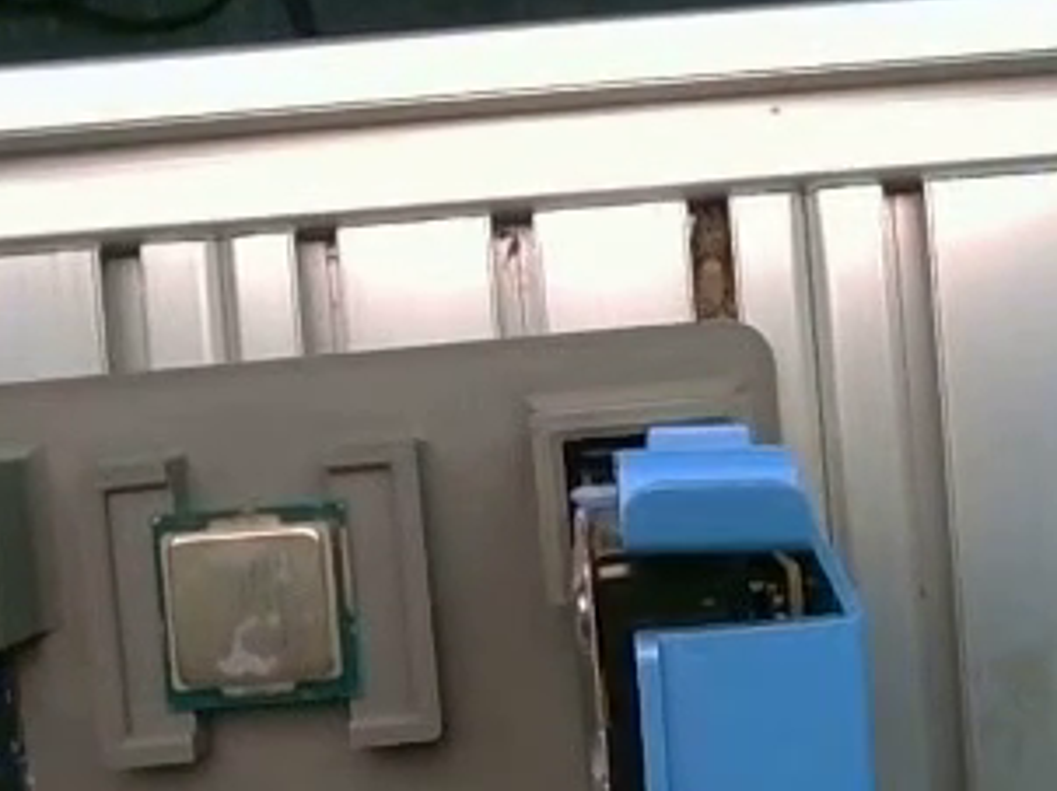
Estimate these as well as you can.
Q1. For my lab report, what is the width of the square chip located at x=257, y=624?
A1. About 35 millimetres, judging by the image.

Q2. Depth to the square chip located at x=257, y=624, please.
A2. Roughly 262 millimetres.

